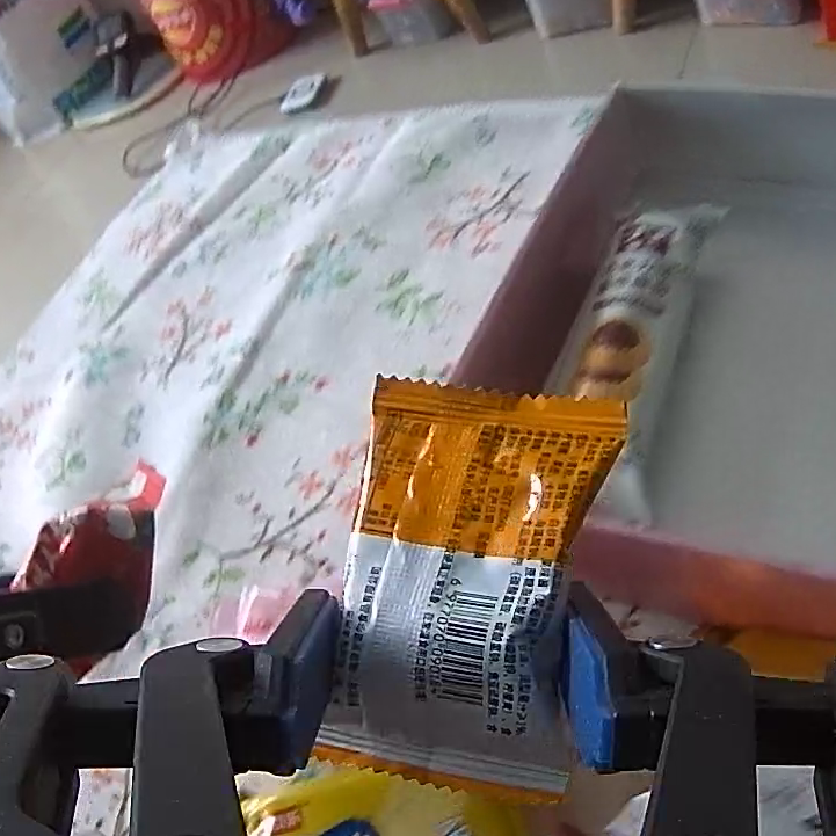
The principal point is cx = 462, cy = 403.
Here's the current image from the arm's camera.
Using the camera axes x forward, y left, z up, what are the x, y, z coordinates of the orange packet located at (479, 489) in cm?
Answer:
(12.9, -0.5, -1.4)
